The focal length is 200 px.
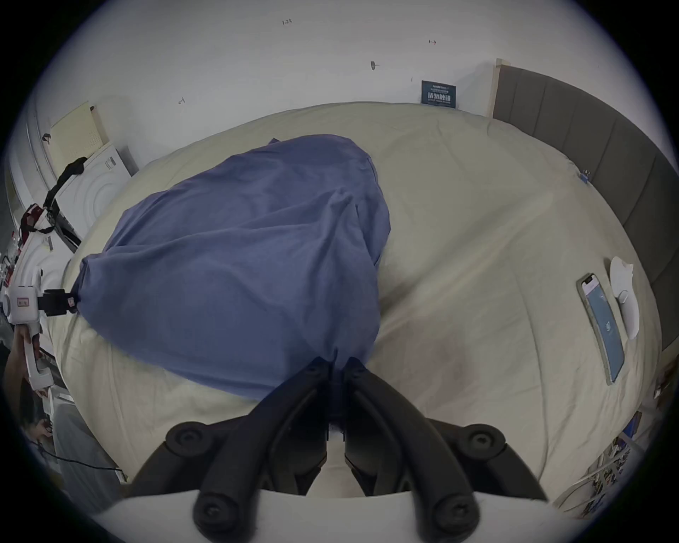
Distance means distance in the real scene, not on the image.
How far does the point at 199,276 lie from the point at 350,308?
0.145m

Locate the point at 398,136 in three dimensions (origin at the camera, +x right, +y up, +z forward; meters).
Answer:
(0.112, 0.262, 0.321)

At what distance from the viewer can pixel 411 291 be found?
0.471 feet

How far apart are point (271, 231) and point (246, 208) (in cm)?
6.5

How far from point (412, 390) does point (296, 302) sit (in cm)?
9.8

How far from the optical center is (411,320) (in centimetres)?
13.2

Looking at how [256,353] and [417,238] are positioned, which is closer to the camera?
[256,353]

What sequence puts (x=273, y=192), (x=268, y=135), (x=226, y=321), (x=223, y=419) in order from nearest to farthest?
(x=223, y=419), (x=226, y=321), (x=273, y=192), (x=268, y=135)

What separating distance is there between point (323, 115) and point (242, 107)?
1.803 ft

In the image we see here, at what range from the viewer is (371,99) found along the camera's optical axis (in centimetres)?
67.8

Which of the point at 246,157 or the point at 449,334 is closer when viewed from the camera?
the point at 449,334

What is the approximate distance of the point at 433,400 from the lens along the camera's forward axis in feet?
0.330

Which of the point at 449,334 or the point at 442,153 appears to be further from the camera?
the point at 442,153

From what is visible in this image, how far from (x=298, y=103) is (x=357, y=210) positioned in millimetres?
898

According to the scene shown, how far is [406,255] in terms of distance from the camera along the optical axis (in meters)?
0.163

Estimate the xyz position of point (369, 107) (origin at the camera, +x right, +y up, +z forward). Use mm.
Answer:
(100, 554, 527)

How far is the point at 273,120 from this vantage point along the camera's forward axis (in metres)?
0.550

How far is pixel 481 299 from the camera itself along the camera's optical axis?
0.438 ft

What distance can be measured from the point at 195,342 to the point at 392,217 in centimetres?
21.1

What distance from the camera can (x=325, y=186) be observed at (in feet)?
0.711

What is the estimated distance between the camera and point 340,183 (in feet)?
0.712

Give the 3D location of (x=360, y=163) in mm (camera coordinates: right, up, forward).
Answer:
(27, 142, 236)

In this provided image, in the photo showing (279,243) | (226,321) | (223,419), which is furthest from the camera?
(279,243)
